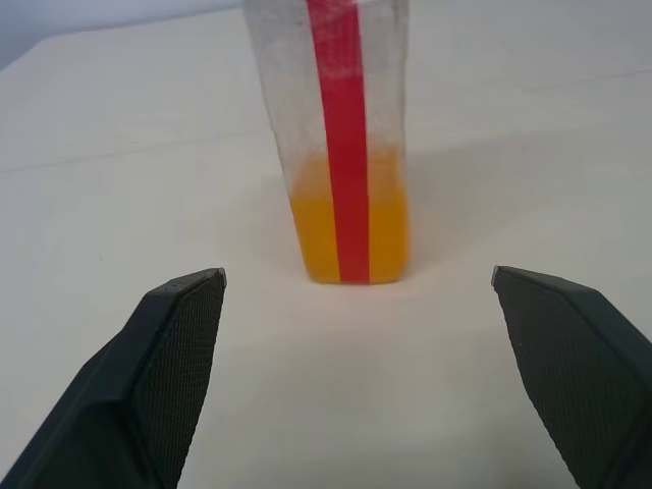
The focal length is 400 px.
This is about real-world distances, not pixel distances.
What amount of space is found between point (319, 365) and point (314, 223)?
51 millimetres

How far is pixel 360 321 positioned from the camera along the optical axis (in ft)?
0.493

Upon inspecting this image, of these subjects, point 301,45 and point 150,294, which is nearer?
point 150,294

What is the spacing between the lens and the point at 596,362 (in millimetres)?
66

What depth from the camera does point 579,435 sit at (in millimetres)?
69

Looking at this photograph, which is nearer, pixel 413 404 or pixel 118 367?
pixel 118 367

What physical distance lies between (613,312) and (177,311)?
0.077 metres

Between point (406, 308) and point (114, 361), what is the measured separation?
110 millimetres

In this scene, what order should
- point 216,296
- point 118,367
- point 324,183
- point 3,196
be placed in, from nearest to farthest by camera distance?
point 118,367
point 216,296
point 324,183
point 3,196

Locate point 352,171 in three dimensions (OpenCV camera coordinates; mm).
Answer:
(9, -26, 137)

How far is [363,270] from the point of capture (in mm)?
161

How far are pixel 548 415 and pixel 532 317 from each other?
0.019 meters

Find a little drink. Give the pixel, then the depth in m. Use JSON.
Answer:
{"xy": [348, 237], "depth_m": 0.152}

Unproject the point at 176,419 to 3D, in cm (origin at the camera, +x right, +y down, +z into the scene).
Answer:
(-2.6, 3.0, 6.9)

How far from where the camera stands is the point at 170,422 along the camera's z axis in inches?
2.64

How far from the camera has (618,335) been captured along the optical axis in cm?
6.5

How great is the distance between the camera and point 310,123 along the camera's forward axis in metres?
0.128

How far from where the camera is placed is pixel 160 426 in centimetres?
6.4
